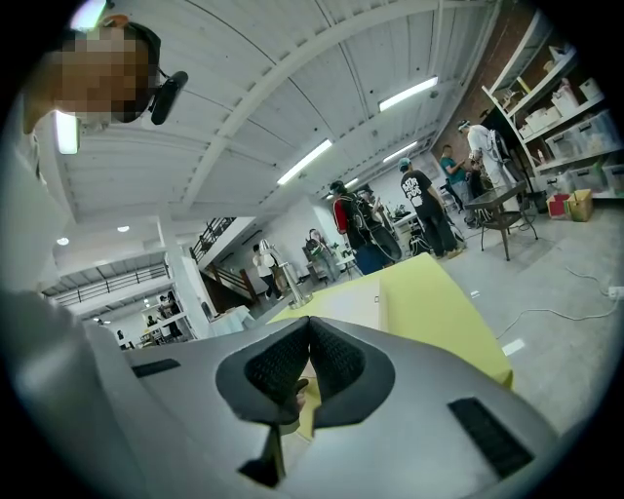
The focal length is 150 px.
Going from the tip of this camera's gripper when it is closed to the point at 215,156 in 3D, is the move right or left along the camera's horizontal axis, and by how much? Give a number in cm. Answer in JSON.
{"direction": "left", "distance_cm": 129.0}

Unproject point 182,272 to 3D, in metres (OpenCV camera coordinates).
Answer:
(-1.985, 0.404, 1.805)

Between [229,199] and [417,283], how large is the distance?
3615 mm

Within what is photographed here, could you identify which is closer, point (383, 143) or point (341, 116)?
point (341, 116)

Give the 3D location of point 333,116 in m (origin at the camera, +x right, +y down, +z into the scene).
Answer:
(0.374, -2.245, 2.036)

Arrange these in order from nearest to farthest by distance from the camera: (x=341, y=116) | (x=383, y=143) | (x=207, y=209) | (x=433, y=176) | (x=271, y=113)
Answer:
1. (x=271, y=113)
2. (x=341, y=116)
3. (x=207, y=209)
4. (x=383, y=143)
5. (x=433, y=176)

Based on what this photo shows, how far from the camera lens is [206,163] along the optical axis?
1647mm

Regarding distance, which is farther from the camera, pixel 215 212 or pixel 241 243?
pixel 241 243

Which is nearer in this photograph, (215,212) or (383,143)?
(215,212)

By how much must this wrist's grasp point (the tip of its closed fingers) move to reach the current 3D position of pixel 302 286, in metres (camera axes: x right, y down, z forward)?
(-0.279, 1.147, 4.200)

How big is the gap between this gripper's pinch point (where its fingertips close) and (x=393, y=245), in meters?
1.68

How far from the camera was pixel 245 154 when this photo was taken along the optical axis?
6.778 ft

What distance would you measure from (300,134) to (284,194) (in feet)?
6.77

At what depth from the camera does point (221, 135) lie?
4.429 feet

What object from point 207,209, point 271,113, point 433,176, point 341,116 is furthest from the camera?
point 433,176

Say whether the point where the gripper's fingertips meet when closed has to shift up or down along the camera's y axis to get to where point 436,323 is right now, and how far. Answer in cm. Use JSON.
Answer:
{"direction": "down", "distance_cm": 10.4}

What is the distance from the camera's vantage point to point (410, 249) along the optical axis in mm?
2498

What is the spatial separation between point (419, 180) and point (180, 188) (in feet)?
12.18

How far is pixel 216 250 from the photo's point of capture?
504.8 cm

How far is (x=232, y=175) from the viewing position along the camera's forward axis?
93.72 inches

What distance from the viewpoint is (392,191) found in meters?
4.72

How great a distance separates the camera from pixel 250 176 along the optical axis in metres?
2.67

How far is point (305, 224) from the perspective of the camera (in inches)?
189.50

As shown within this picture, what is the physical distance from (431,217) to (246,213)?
3.90 m

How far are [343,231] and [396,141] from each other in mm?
4302

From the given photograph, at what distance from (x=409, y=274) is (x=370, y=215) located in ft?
4.04

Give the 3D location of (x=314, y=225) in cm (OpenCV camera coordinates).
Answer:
(7.0, -66.7, 472.1)
